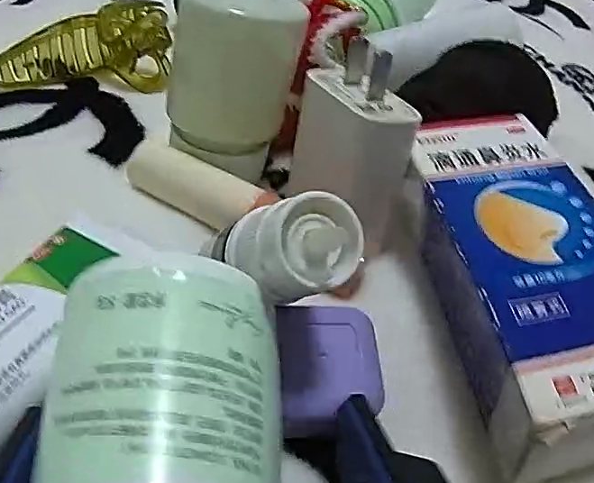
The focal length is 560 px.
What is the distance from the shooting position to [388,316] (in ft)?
0.493

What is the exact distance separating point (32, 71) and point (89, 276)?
0.537ft

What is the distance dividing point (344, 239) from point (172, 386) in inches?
1.75

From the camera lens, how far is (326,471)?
11.5 cm

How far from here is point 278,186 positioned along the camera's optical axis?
19.4 cm

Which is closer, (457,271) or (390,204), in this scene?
(457,271)

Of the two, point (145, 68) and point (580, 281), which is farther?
point (145, 68)

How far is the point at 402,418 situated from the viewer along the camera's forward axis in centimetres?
12.7

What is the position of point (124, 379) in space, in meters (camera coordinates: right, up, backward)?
(-0.028, -0.023, -0.085)

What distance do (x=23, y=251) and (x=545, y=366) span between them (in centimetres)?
14.0

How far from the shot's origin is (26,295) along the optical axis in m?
0.126

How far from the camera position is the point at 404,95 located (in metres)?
0.204

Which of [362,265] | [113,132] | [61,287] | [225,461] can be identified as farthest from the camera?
[113,132]

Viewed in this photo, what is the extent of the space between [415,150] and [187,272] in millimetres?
96

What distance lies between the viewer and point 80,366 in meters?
0.088

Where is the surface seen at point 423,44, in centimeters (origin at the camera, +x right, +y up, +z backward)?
(5.8, 8.6, -23.0)

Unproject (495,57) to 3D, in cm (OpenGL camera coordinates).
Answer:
(8.3, 7.5, -20.8)

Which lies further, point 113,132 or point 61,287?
point 113,132

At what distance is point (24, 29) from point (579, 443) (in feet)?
1.028

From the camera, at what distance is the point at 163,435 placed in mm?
80

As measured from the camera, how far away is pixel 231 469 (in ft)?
0.270

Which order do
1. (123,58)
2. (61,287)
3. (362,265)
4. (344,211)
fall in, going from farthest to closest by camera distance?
(123,58) → (362,265) → (61,287) → (344,211)

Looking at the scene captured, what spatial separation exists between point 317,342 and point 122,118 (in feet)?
0.425
